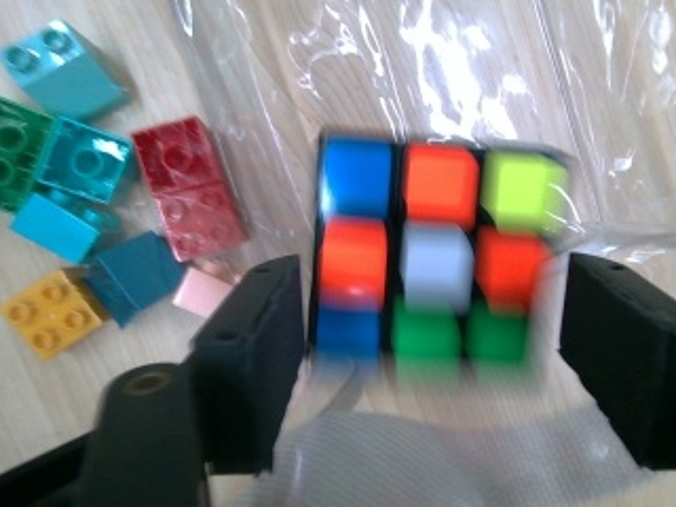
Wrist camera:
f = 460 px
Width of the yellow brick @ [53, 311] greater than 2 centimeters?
yes
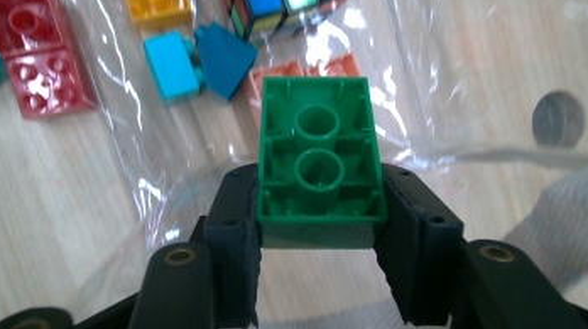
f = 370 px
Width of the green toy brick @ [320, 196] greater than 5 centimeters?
no
